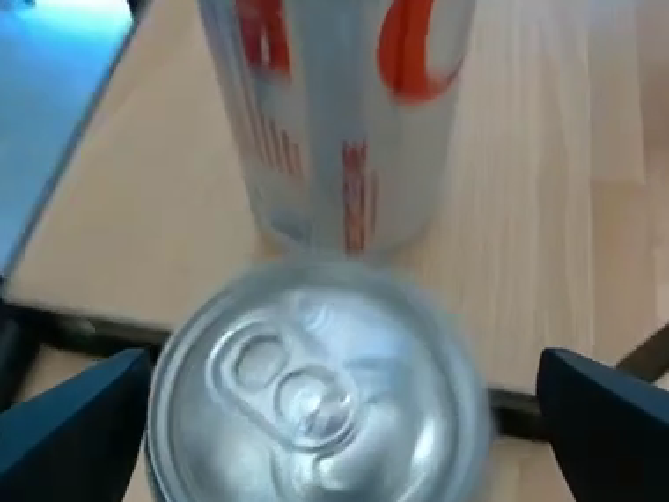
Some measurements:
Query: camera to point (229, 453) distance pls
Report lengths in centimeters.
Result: 8.7 cm.
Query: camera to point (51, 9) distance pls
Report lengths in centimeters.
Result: 164.0 cm.
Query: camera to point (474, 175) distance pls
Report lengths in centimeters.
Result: 21.3 cm.
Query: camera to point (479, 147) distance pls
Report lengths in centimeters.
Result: 22.0 cm.
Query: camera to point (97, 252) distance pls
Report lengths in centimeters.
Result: 20.1 cm.
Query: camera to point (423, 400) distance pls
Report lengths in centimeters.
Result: 9.1 cm.
